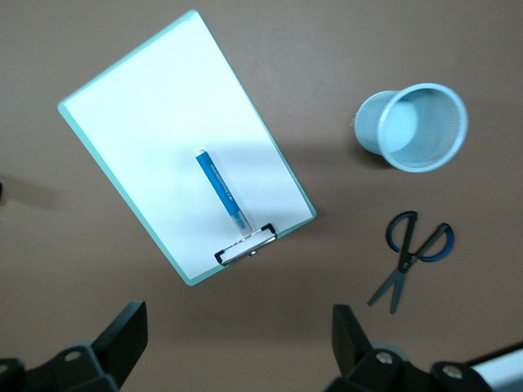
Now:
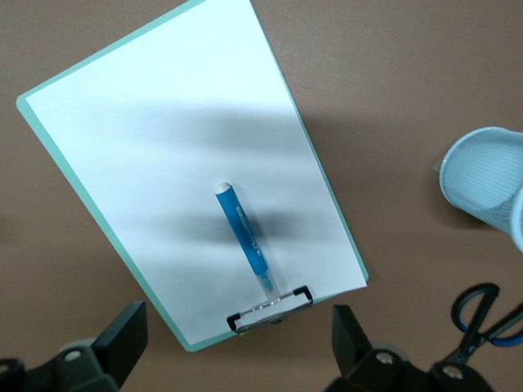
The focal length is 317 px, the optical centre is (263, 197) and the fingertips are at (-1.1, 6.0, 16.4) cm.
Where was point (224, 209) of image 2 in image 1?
[202, 167]
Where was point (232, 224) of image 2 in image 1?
[209, 178]
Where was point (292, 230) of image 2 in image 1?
[254, 179]
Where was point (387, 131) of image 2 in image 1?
[312, 102]
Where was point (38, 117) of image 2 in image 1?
[72, 116]
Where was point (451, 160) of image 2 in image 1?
[358, 117]
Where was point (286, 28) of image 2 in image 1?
[231, 38]
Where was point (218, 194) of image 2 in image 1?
[197, 157]
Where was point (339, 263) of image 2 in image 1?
[292, 202]
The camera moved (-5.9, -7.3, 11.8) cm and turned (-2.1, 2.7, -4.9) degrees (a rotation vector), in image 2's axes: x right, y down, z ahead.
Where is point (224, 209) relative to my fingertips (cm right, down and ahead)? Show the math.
In image 1: (202, 167)
Lens distortion: small
With the camera's turn undone = (202, 167) rotated by (2.1, -2.7, 4.9) degrees = (189, 149)
Parallax in y = 149 - 209 = -60 px
Pixels from centre = 149 - 197 = -48 px
Depth = (focal length · move down - pixels from centre · move ahead) / parallax = (317 · (-7.3) - (-48) · 11.8) / (-60) = (-2314.1 - (-566.4)) / (-60) = -1747.7 / (-60) = 29.1 cm
Right of the camera = (x - centre x) · depth / focal length = (224 - 263) · 29.1 / 317 = -3.6 cm
Down from the camera = (y - centre y) · depth / focal length = (209 - 197) · 29.1 / 317 = 1.1 cm
From the fingertips = (right, down, depth) - fingertips = (-3.6, 1.1, 29.1) - (-1.1, 6.0, 16.4) = (-2.5, -4.9, 12.7) cm
Between the fingers? no
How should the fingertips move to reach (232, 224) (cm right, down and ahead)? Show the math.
In image 1: (209, 178)
Lens distortion: small
With the camera's turn undone = (209, 178) rotated by (2.1, -2.7, 4.9) degrees = (196, 161)
Parallax in y = 161 - 224 = -63 px
Pixels from centre = 161 - 197 = -36 px
Depth = (focal length · move down - pixels from centre · move ahead) / parallax = (317 · (-7.3) - (-36) · 11.8) / (-63) = (-2314.1 - (-424.8)) / (-63) = -1889.3 / (-63) = 30.0 cm
Right of the camera = (x - centre x) · depth / focal length = (232 - 263) · 30.0 / 317 = -2.9 cm
Down from the camera = (y - centre y) · depth / focal length = (224 - 197) · 30.0 / 317 = 2.6 cm
From the fingertips = (right, down, depth) - fingertips = (-2.9, 2.6, 30.0) - (-1.1, 6.0, 16.4) = (-1.8, -3.4, 13.6) cm
Between the fingers? no
